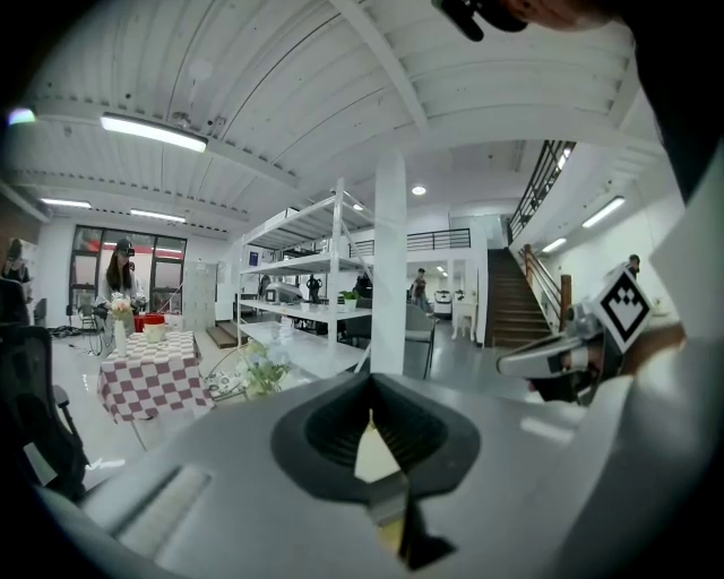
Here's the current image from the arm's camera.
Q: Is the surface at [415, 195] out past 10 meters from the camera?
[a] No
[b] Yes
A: a
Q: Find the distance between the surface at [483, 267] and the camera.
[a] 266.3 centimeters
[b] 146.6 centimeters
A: a
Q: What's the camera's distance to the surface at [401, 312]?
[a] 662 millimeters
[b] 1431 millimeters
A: b
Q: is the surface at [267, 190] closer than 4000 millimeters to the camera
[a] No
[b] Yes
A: b
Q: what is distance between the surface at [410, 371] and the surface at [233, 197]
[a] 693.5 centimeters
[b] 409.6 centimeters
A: b
